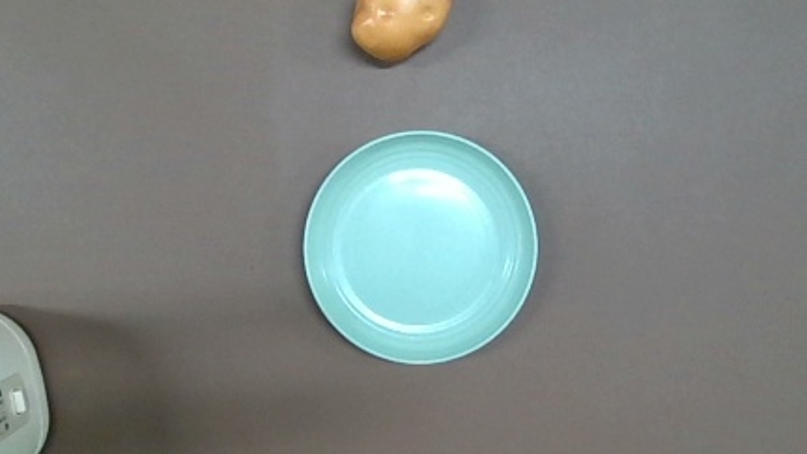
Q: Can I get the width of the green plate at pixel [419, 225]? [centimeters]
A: ~19.7cm
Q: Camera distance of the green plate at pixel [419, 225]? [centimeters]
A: ~62.2cm
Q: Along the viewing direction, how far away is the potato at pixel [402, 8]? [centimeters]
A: ~55.8cm
